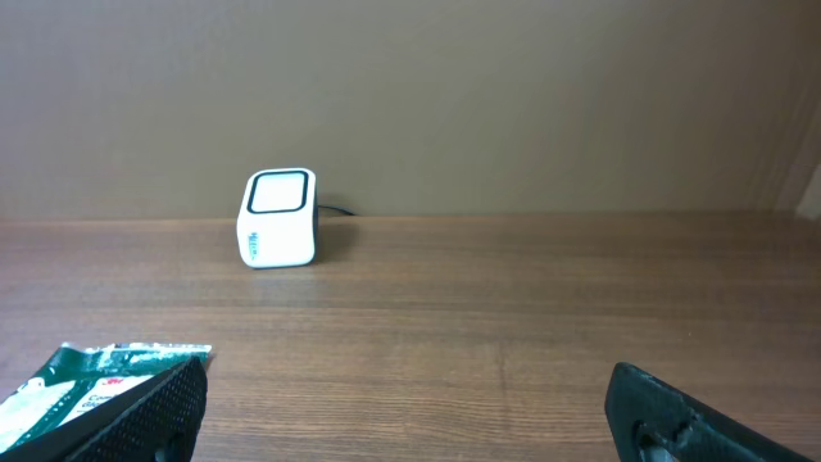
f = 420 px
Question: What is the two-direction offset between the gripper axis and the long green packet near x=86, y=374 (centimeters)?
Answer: left: 27.4, down: 18.6

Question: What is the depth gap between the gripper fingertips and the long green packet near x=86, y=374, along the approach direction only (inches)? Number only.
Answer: 7.6

